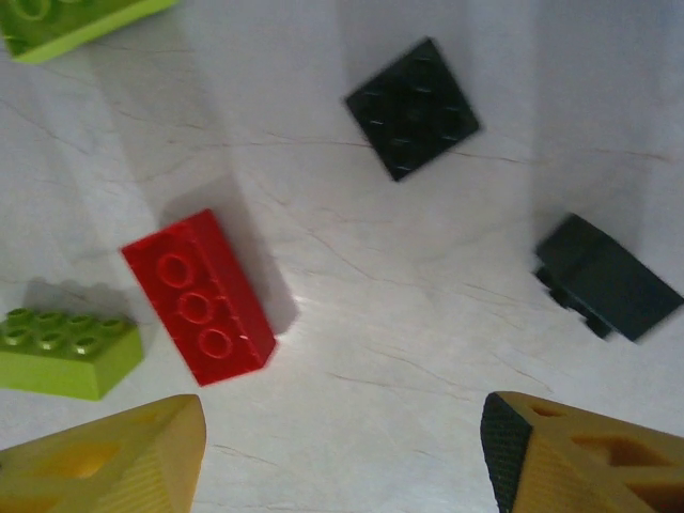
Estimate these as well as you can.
Does nudging the lime-green lego at pixel x=58, y=353 on its left side, as the camera sees it, move it farther or closer, relative to the red lego at pixel x=190, y=277?
A) closer
B) farther
A
To bring the red lego at pixel x=190, y=277 toward the lime-green lego at pixel x=58, y=353, should the gripper drag it rightward in the image?
A) yes
B) no
B
